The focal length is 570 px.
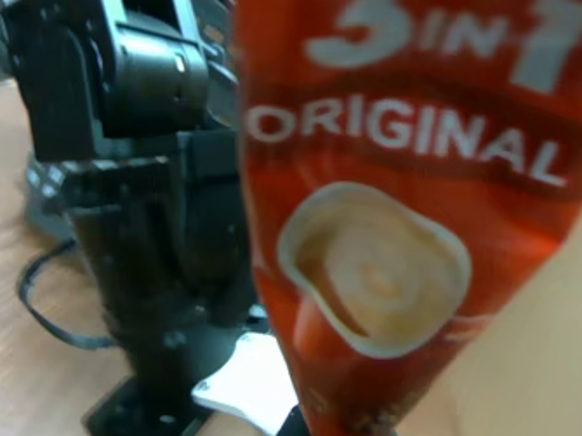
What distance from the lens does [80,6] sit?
9.19 inches

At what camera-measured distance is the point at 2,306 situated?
51.5cm

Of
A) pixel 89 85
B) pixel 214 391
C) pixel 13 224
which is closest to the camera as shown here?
pixel 89 85

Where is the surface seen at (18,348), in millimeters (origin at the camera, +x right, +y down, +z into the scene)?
(-227, 109, 490)

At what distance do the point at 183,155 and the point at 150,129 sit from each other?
0.087ft

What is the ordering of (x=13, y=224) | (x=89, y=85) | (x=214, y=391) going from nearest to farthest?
(x=89, y=85), (x=214, y=391), (x=13, y=224)

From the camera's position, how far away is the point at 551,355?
69.5cm

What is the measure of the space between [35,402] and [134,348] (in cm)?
24.2

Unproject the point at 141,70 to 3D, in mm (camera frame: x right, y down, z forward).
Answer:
(-61, -61, 241)

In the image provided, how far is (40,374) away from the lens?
48.1 centimetres

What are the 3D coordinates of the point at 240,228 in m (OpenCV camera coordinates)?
(-0.020, 0.004, 0.234)

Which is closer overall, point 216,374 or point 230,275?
point 230,275

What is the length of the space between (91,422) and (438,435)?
1.864ft

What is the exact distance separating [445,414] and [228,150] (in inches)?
26.67

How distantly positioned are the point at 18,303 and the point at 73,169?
1.077ft

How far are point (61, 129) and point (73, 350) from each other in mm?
338

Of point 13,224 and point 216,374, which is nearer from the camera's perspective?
point 216,374

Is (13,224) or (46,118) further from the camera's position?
(13,224)

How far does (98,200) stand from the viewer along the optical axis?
248 millimetres

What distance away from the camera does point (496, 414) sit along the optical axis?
0.728 m

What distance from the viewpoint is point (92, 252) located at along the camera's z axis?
254 mm

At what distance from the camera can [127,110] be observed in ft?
0.788

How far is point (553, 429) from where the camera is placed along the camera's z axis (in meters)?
0.614
